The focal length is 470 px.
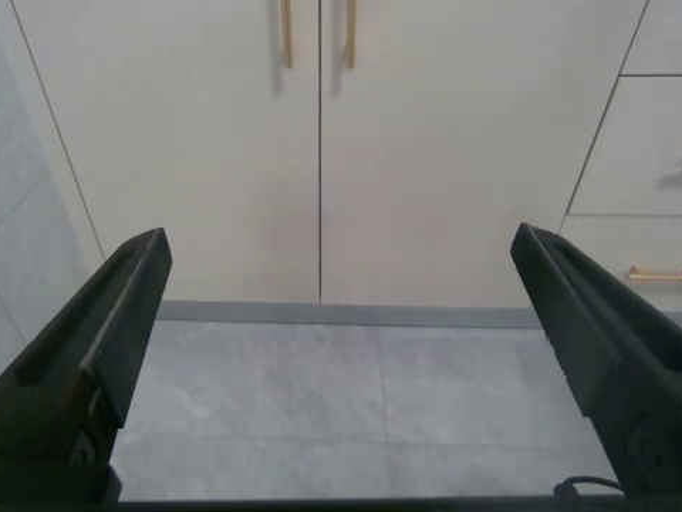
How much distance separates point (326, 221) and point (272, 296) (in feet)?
0.719

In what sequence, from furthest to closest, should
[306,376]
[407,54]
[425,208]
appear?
[306,376] > [425,208] > [407,54]

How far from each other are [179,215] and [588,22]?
682 mm

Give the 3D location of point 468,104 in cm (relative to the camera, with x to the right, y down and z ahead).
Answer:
(18.5, -22.2, 69.4)

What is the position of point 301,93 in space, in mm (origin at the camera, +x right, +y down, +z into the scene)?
(-59, -239, 679)

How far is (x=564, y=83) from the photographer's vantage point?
677mm

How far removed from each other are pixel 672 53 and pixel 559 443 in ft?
2.164

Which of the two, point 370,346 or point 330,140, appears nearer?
point 330,140

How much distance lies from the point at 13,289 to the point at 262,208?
1.343 feet

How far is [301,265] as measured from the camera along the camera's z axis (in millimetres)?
891

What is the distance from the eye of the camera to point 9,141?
0.648m

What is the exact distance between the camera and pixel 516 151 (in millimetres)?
742

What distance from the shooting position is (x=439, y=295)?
941 mm

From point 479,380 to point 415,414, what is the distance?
0.532ft

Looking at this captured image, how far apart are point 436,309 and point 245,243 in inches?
17.42

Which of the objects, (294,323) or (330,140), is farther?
(294,323)

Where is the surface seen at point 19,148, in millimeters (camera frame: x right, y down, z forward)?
(-490, -164, 669)

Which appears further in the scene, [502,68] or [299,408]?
[299,408]

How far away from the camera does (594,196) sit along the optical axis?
79.5 cm

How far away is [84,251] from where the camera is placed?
85.7 centimetres

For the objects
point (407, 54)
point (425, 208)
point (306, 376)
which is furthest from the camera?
point (306, 376)

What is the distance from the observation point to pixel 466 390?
3.123ft

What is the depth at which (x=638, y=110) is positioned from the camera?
704mm
